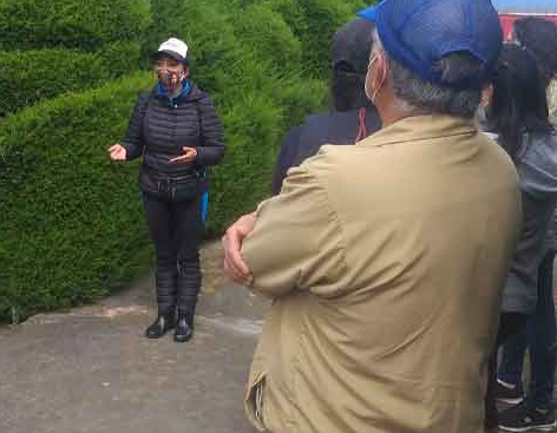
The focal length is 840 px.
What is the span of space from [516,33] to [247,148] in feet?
12.4

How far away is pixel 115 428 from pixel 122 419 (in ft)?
0.33

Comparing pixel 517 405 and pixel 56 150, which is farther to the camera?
pixel 56 150

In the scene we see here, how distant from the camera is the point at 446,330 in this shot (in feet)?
5.92

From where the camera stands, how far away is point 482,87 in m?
1.79

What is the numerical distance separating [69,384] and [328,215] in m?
3.13

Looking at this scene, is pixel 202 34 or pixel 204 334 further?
pixel 202 34

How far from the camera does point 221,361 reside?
484 centimetres

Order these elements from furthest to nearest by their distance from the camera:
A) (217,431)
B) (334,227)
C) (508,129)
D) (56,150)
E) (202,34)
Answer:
1. (202,34)
2. (56,150)
3. (217,431)
4. (508,129)
5. (334,227)

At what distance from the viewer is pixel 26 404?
4180 mm

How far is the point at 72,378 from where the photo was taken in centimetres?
448

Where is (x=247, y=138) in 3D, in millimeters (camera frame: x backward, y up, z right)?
(-7267, 680, -273)

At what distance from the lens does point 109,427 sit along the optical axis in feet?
13.1

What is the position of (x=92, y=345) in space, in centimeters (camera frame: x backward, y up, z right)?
(-493, -75, -109)

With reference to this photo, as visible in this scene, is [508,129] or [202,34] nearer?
[508,129]

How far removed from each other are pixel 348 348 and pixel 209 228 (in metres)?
5.50

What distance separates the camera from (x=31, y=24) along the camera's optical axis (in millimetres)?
5156

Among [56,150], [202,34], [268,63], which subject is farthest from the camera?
[268,63]

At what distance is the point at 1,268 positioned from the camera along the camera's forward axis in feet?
17.2

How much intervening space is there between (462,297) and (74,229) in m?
3.94

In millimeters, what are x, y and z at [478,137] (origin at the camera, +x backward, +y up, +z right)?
(-1860, 175, 439)

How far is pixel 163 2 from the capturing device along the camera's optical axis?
6.66 metres

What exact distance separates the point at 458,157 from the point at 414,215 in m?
0.18
